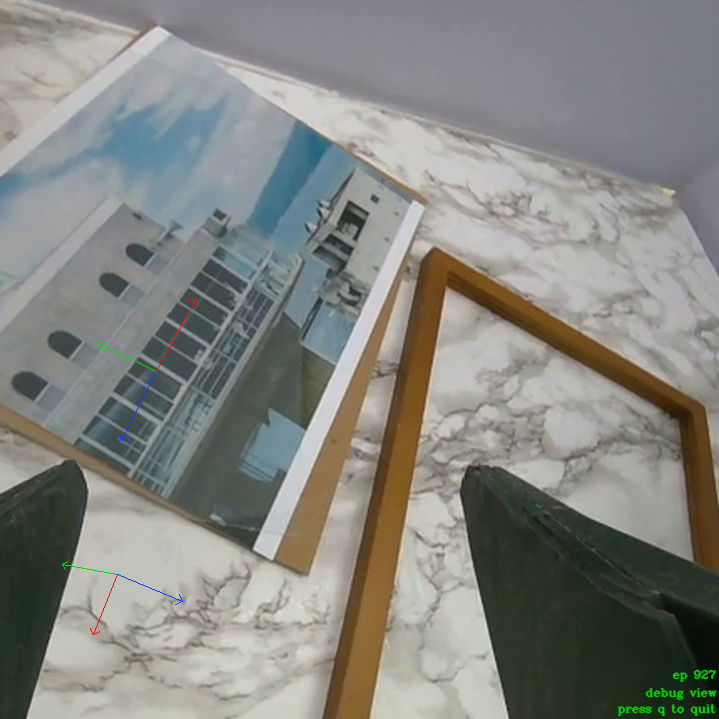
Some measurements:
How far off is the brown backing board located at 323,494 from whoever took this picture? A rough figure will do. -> about 441 mm
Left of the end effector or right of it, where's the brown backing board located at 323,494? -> right
